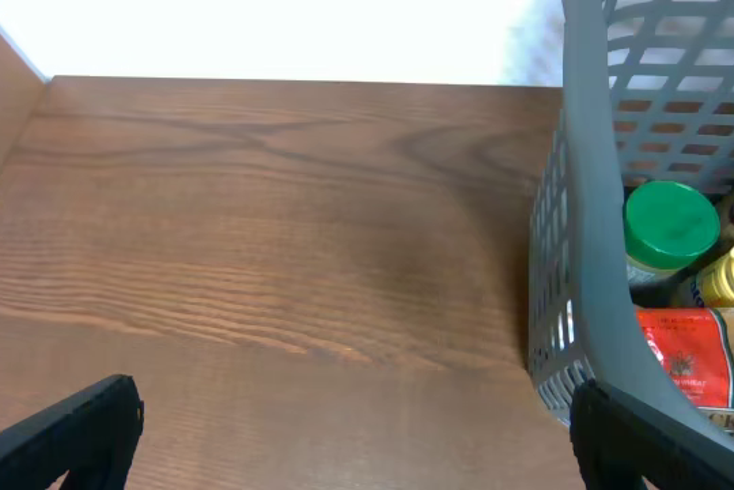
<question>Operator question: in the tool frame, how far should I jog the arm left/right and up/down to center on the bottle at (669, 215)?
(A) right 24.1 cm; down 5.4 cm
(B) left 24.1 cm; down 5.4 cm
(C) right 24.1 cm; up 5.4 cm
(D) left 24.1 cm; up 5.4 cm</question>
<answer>(A)</answer>
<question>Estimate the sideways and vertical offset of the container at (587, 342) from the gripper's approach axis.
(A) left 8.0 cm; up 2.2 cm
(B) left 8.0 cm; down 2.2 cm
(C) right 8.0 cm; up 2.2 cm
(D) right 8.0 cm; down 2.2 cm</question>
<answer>(D)</answer>
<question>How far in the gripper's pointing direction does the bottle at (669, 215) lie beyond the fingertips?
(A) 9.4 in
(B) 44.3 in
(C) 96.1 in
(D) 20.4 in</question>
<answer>(A)</answer>
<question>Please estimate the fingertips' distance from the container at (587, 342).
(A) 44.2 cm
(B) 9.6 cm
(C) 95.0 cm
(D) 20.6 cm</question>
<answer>(B)</answer>
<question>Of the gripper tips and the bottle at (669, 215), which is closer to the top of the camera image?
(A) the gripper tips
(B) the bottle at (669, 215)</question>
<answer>(B)</answer>
